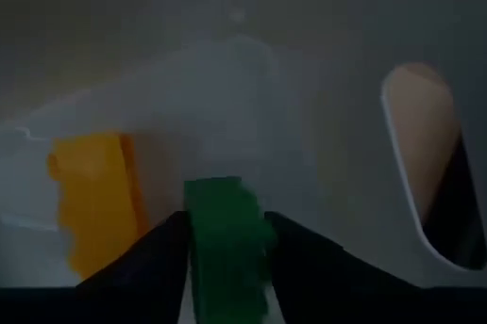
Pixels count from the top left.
The side of the gripper that the yellow block seen at <94, 200> is on is the left.
The arm's lateral step to align the jaws with the green block seen at <225, 249> is 0.3 cm left.
The range from the camera to the yellow block seen at <94, 200> is 9.9 cm.
